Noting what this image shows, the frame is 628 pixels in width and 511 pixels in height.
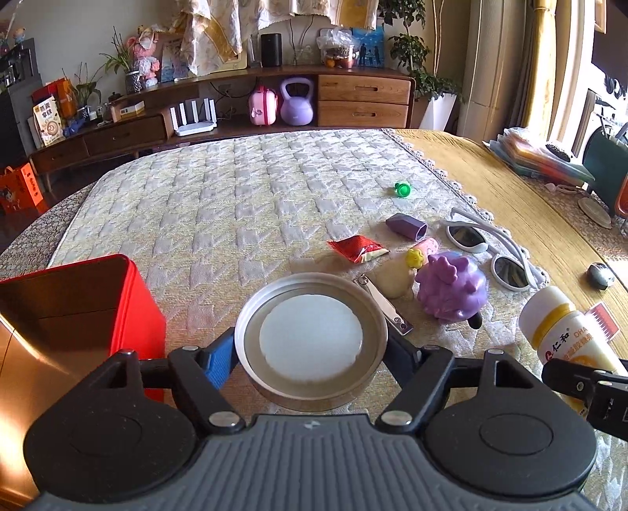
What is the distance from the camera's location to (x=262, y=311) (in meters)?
0.14

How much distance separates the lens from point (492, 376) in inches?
2.72

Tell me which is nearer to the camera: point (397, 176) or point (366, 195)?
point (366, 195)

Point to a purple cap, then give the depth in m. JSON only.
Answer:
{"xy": [406, 226], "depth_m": 0.266}

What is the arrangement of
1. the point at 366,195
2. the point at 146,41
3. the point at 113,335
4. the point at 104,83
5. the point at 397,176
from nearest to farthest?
the point at 113,335
the point at 366,195
the point at 397,176
the point at 146,41
the point at 104,83

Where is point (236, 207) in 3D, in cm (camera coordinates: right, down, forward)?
(-8.0, -5.9, 30.9)

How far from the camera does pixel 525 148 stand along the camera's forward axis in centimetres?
41.3

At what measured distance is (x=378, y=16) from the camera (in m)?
1.16

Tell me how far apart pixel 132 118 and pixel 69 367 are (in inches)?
64.07

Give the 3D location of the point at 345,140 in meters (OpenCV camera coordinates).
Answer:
(0.056, -0.198, 0.452)

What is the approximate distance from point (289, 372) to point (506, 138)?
1.986 ft

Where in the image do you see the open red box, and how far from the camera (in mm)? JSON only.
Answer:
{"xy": [79, 311], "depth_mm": 185}

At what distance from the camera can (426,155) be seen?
1.404ft

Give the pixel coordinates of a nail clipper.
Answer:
(383,305)

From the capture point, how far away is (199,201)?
0.32m

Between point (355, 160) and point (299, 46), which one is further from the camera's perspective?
point (299, 46)

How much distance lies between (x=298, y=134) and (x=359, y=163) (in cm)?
14.4

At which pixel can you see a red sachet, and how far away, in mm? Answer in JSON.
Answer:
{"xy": [359, 248], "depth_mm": 228}

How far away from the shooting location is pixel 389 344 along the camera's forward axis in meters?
0.12

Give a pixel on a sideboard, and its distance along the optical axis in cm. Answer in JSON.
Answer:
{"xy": [365, 100], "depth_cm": 135.4}

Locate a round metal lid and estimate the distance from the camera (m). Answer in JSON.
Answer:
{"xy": [310, 340], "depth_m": 0.133}

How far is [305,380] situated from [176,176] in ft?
1.15

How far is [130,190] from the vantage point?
13.41 inches
